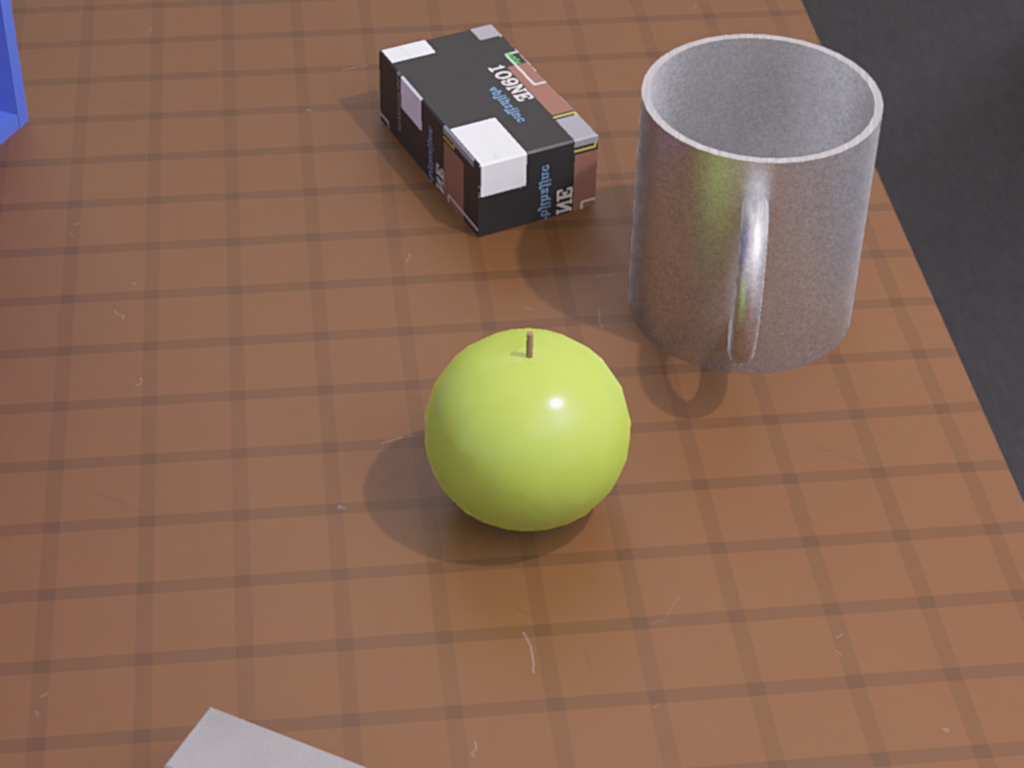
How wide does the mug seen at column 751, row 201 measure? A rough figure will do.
Approximately 9 centimetres.
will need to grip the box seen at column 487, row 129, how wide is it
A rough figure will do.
Approximately 7 centimetres.
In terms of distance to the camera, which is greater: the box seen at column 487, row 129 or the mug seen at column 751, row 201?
The box.
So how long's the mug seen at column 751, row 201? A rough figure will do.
Approximately 14 centimetres.
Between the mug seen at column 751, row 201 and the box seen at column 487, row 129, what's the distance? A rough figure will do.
Approximately 16 centimetres.
